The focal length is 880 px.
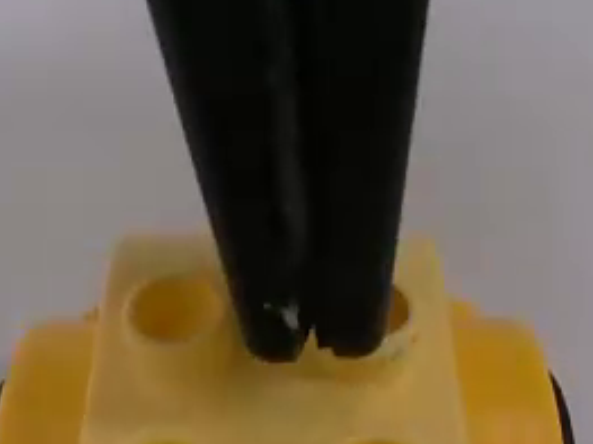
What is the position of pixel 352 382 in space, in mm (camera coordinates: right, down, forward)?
(5, 13, 73)

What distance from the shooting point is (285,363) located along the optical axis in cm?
7.3

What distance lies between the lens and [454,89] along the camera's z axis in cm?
17.4

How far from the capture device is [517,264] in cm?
14.2

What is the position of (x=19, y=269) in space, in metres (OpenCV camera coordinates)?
(-0.044, 0.008, 0.140)

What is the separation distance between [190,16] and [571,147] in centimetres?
12.1

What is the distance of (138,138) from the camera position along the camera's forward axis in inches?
6.40

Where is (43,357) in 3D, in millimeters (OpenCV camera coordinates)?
(-25, 13, 85)

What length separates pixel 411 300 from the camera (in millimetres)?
78

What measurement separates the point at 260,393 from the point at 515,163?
0.100 m

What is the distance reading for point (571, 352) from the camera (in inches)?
5.09

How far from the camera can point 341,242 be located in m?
0.064

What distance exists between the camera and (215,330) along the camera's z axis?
0.247 ft

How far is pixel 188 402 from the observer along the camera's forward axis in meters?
0.071
